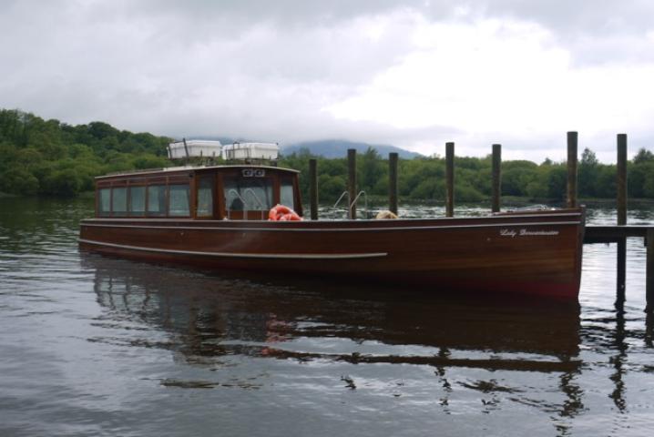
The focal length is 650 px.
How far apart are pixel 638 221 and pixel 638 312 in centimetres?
2535

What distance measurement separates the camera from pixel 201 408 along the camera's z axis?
6645 millimetres

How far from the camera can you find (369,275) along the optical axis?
13.6 metres

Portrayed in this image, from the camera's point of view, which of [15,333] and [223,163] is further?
[223,163]

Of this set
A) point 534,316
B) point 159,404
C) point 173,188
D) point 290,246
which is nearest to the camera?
point 159,404

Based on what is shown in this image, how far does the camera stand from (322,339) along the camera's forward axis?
941cm

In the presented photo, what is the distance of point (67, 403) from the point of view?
6738 mm

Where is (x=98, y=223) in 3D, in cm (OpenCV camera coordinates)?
(-728, 16, 2077)

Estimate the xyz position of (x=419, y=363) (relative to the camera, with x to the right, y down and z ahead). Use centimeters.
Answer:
(117, 184, 823)

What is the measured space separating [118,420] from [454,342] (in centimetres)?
486

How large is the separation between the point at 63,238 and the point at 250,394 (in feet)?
70.7

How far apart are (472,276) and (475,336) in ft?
10.2

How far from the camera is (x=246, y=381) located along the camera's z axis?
7449 millimetres

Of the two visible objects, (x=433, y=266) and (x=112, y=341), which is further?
(x=433, y=266)

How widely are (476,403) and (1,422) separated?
474 centimetres

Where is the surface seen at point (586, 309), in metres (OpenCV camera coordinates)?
(4.77, 1.69, 11.98)

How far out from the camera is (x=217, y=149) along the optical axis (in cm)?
1844

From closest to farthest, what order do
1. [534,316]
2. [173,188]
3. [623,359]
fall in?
[623,359] < [534,316] < [173,188]

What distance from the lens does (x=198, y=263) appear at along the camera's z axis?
55.7 ft

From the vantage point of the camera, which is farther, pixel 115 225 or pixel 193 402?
pixel 115 225

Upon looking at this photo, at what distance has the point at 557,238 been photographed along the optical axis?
11.9 metres

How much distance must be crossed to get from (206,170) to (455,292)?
6.92 m

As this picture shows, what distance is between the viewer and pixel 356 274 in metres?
13.8
